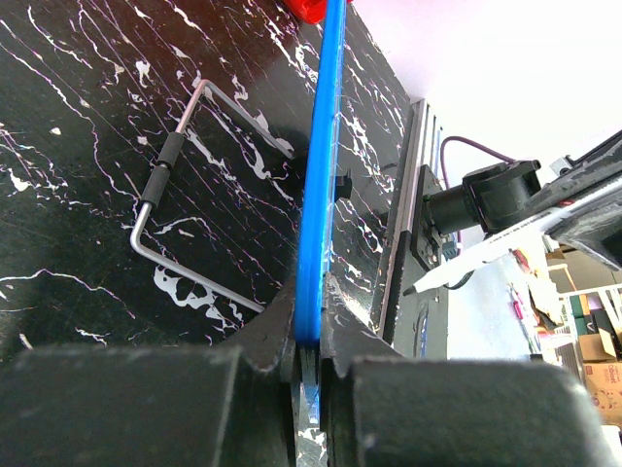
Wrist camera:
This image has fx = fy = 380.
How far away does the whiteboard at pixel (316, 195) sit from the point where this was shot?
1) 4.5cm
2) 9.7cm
2
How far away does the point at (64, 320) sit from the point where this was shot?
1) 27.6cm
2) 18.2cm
2
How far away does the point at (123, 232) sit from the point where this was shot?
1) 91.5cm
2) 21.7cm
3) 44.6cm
2
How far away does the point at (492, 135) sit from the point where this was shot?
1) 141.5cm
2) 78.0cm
2
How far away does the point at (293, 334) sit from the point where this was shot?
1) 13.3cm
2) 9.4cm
2
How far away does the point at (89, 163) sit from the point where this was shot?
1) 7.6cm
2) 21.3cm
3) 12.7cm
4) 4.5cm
2
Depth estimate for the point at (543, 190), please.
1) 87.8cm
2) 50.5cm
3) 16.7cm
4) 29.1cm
3
